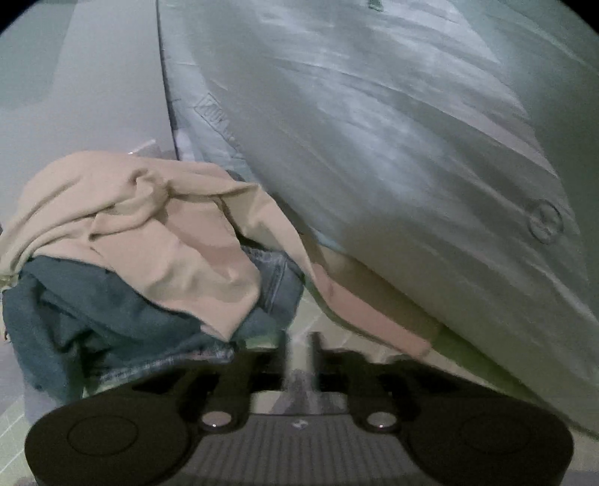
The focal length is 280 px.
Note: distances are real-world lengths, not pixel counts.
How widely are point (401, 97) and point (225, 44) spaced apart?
0.713ft

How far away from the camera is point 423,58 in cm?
12.5

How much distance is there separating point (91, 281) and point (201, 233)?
12.9 centimetres

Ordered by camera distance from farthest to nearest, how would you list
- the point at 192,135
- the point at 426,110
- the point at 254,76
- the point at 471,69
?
the point at 192,135, the point at 254,76, the point at 426,110, the point at 471,69

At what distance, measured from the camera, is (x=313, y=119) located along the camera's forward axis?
0.208 m

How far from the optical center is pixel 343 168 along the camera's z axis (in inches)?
8.62

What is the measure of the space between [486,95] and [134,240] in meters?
0.306

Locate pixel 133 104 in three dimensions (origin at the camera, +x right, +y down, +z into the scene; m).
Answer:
(-0.315, -0.313, 0.387)

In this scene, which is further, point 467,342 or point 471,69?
point 467,342

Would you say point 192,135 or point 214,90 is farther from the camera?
point 192,135

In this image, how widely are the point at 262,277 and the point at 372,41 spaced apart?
253 millimetres

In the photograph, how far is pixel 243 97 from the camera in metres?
0.269

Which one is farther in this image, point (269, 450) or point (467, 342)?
point (467, 342)

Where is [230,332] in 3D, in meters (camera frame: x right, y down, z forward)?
(-0.062, 0.056, 0.239)

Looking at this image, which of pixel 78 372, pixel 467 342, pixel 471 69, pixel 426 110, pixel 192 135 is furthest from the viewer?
pixel 192 135

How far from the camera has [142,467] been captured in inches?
1.50

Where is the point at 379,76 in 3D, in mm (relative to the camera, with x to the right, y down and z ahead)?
(55, -132, 150)

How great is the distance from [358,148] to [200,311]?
19.2 centimetres

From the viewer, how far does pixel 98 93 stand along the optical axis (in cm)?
32.0

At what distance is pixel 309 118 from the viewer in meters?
0.211

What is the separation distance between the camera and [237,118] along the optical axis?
1.025 ft

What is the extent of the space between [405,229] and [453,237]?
0.041 meters

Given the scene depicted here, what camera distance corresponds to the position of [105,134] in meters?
0.375
